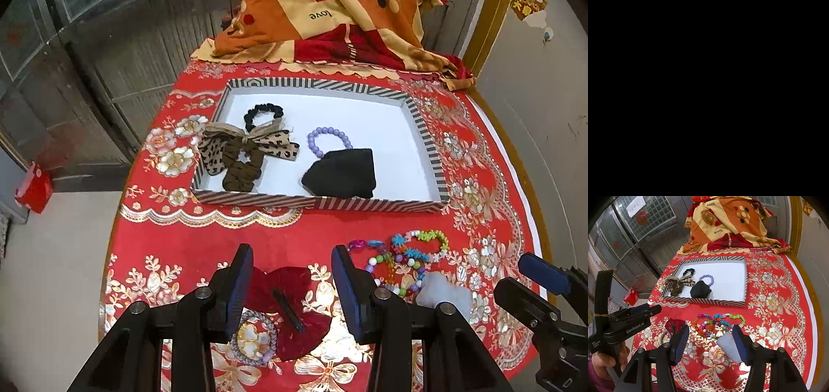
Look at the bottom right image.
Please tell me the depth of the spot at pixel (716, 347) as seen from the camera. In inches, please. 8.9 inches
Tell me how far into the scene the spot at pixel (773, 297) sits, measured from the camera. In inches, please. 10.4 inches
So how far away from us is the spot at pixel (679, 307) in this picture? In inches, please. 13.5 inches
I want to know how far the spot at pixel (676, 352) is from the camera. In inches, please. 2.7 inches
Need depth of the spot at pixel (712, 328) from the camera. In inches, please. 10.3 inches
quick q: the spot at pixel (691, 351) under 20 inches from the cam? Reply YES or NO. YES
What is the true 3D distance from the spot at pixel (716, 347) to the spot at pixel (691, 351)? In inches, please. 3.1 inches
